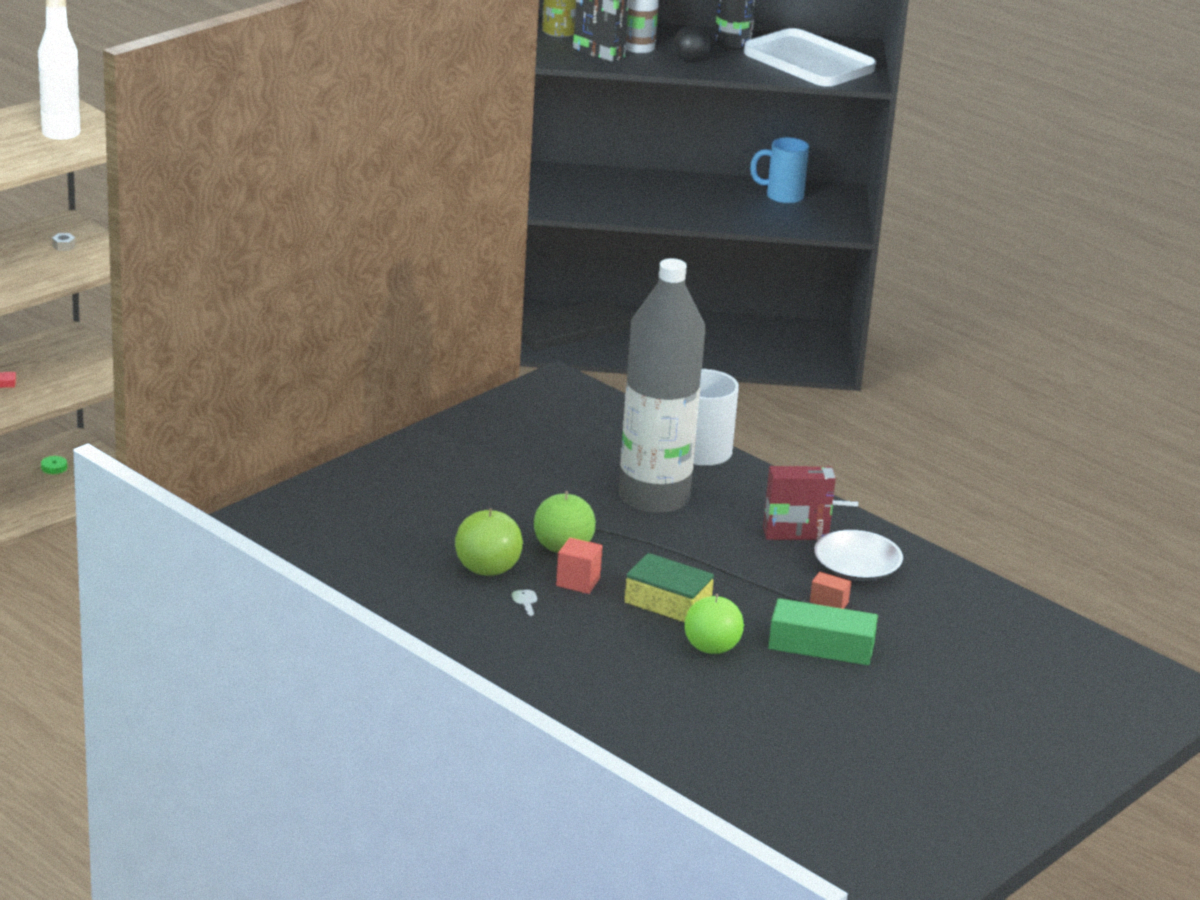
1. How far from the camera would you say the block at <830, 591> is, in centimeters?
The block at <830, 591> is at a depth of 309 cm.
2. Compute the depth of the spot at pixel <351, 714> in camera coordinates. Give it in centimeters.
Along the camera's viewing axis, the spot at pixel <351, 714> is 281 cm out.
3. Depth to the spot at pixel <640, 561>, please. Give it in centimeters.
The distance from the camera to the spot at pixel <640, 561> is 309 cm.
